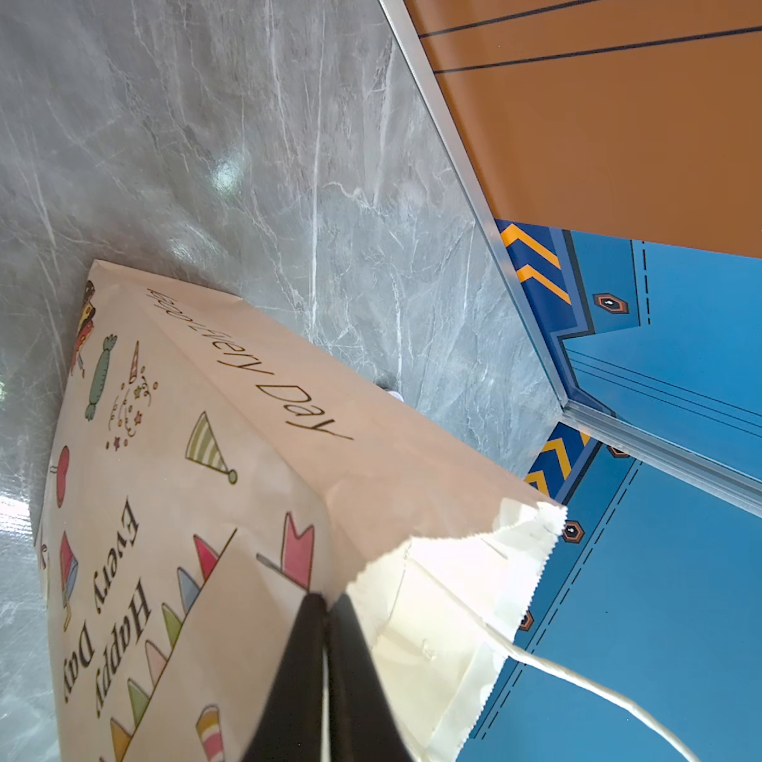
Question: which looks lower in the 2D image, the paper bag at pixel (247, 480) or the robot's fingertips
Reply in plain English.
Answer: In the 2D image, the robot's fingertips appear lower than the paper bag at pixel (247, 480).

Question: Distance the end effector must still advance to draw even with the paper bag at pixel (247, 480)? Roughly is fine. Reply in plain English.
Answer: Something like 3 cm.

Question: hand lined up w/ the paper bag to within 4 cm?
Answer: Yes

